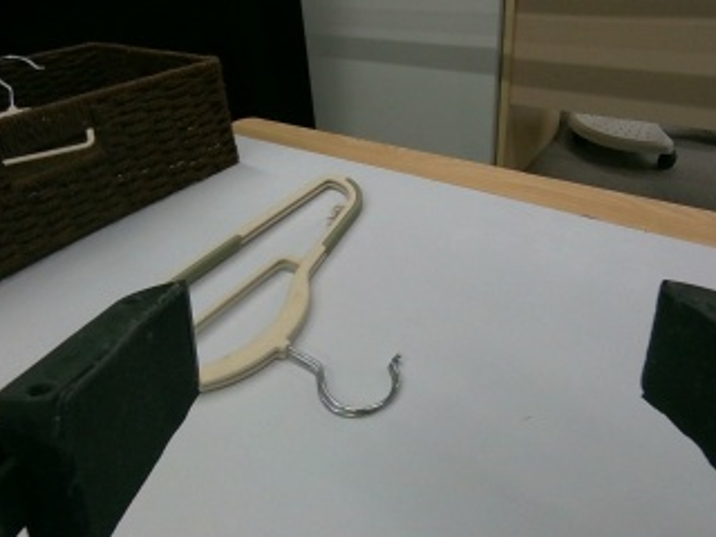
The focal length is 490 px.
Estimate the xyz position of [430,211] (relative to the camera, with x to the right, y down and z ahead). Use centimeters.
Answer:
(6.8, -5.3, 44.7)

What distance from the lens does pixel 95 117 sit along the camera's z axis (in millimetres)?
442

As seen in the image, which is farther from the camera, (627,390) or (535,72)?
(535,72)

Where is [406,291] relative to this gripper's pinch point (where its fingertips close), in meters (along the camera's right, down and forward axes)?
(0.023, 0.011, 0.245)

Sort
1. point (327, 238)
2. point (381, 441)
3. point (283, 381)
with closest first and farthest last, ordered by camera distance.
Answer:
point (381, 441) → point (283, 381) → point (327, 238)

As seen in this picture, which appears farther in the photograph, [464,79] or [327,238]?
[464,79]

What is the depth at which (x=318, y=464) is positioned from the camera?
0.834ft

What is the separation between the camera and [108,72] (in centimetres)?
65.2

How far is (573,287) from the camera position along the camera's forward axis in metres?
0.341

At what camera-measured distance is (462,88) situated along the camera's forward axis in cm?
148.9

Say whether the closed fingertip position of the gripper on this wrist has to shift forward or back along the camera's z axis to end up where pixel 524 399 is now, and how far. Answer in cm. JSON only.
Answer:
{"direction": "forward", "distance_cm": 15.9}

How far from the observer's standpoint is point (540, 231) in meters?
0.402

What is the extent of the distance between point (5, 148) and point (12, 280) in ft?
0.364

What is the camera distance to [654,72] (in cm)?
120.1

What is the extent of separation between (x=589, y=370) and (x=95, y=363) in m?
0.280

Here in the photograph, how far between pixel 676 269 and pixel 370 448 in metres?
0.260

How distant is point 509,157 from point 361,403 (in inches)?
58.53

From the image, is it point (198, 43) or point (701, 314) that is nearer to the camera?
point (701, 314)

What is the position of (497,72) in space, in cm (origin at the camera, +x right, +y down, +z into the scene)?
(41.4, -57.8, 141.4)

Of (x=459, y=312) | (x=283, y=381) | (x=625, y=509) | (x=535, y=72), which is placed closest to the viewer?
(x=625, y=509)

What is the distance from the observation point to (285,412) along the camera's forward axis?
0.283 m

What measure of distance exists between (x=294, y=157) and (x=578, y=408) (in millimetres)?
425

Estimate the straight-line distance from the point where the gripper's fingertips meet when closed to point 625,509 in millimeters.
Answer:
184

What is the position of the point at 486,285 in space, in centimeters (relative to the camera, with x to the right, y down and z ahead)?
(9.5, 1.2, 35.4)

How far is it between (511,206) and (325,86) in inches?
59.17

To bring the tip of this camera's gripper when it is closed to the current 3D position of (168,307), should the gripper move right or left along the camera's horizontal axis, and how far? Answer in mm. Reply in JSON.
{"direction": "left", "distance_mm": 44}

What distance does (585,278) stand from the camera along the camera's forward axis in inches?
13.67
